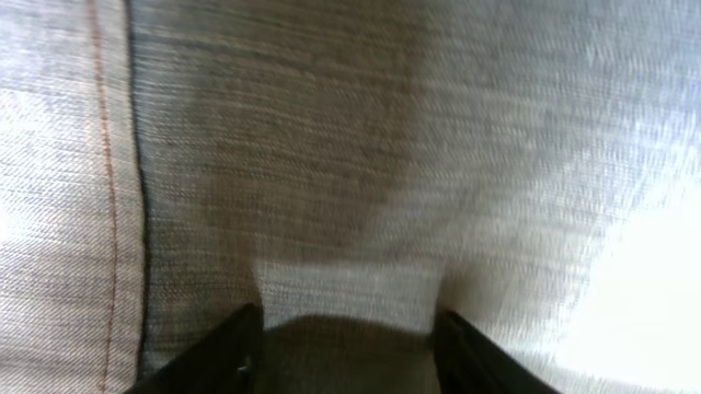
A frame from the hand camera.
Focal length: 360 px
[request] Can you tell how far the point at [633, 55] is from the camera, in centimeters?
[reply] 7.6 cm
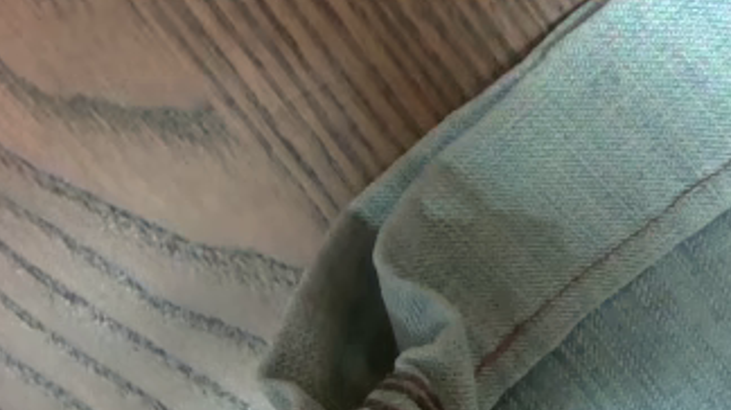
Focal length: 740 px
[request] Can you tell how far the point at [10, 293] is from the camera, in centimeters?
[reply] 12.9 cm
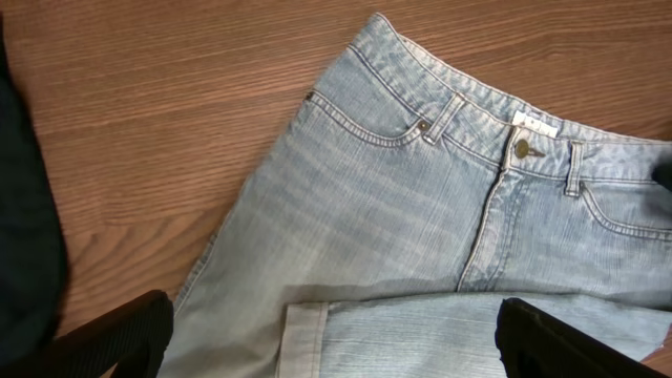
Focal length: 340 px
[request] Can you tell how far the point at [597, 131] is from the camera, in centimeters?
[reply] 33.6 cm
